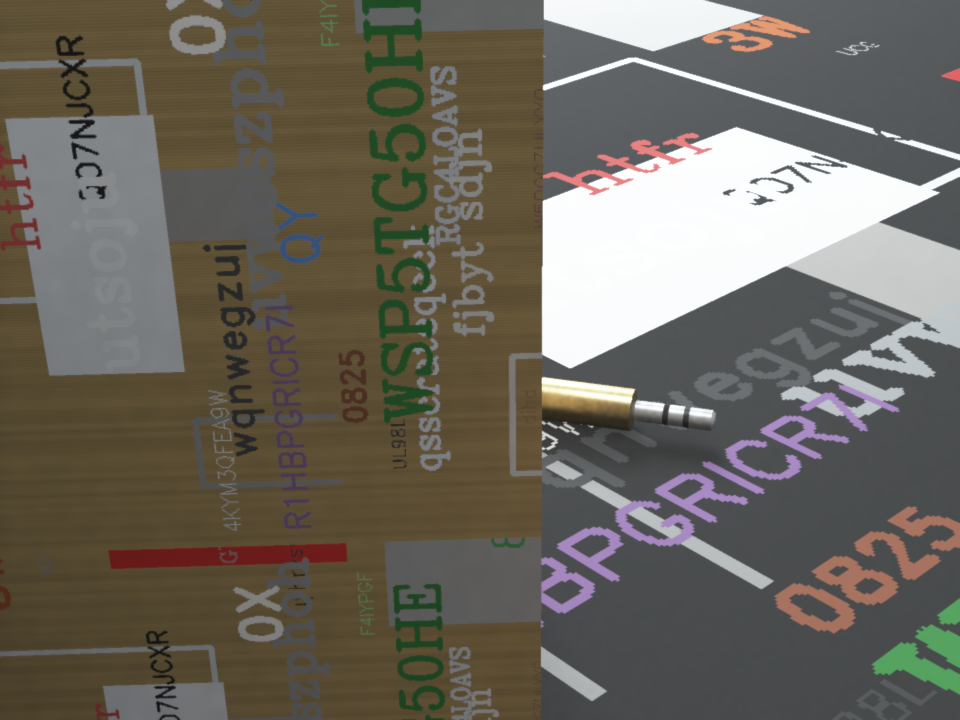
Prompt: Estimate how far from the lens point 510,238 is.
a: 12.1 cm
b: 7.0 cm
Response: a: 12.1 cm

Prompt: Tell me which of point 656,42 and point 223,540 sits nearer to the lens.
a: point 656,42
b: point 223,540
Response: b: point 223,540

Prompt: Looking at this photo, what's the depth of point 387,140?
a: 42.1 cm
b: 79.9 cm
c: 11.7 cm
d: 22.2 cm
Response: c: 11.7 cm

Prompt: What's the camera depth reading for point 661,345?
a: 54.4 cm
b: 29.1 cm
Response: b: 29.1 cm

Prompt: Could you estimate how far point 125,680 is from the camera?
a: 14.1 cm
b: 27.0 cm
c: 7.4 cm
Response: a: 14.1 cm

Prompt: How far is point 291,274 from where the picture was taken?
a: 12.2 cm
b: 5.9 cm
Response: a: 12.2 cm

